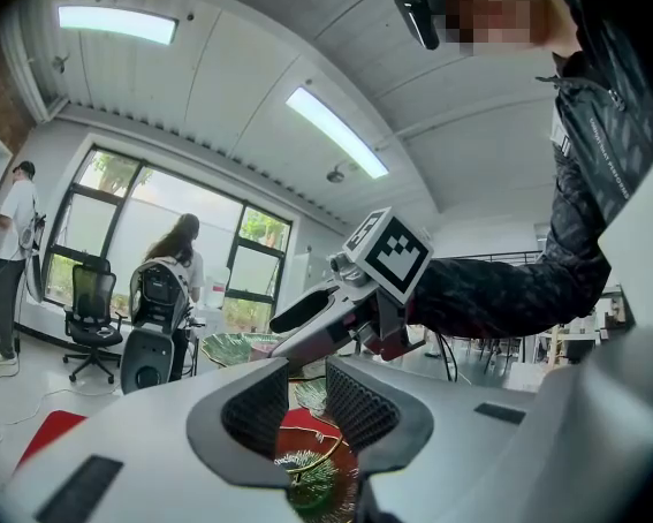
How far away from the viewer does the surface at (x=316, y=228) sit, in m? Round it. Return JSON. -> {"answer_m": 3.38}
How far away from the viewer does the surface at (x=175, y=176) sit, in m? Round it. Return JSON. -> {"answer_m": 1.91}
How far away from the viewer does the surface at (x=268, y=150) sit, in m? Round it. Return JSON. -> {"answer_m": 2.02}
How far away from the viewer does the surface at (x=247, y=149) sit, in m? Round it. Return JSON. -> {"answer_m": 1.98}
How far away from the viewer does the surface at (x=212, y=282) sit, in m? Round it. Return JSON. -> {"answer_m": 1.72}
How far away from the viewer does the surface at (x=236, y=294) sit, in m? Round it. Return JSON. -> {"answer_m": 2.52}
